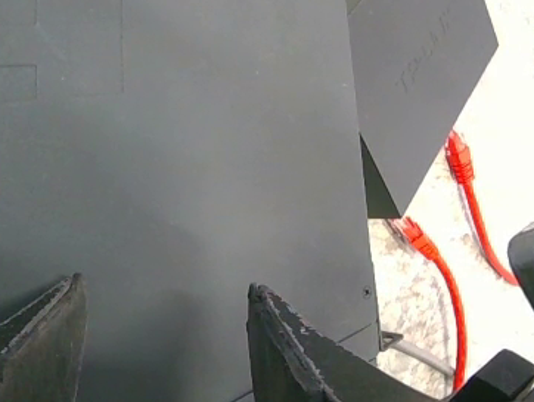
The left/right displacement of the red plug at pixel <458, 151> relative to the tool tip is 176 millimeters to the right.
The forward offset of the red plug at pixel <458, 151> from the gripper's fingertips along the gripper's pointing direction is 191 millimeters.
